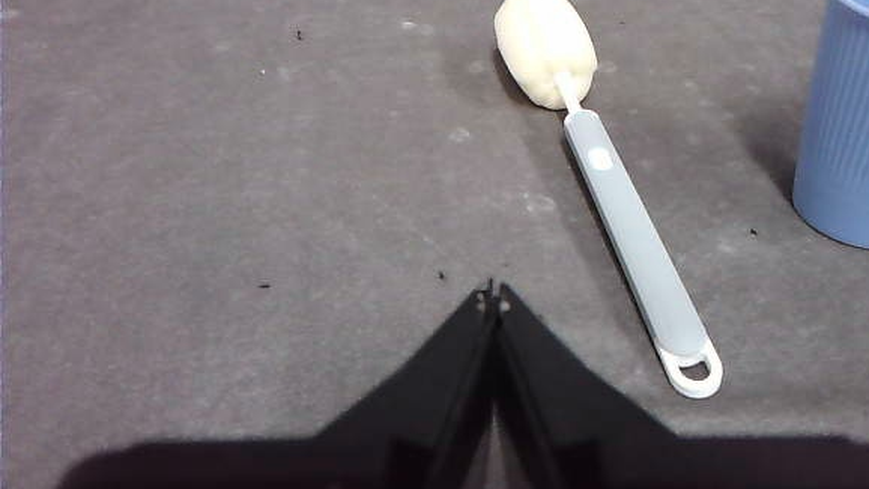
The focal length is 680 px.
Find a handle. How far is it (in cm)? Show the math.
Pixel: (672, 322)
Edges: (620, 263), (661, 245)
Size in the image = √((661 - 620)² + (263 - 245)²) = 45 px
Actual size ≈ 1.8 cm
Distance = focal length × actual size / size in the image = 680 × 1.8 / 45 = 27.2 cm
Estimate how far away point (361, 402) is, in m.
0.087
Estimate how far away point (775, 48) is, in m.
0.473
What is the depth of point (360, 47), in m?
0.462
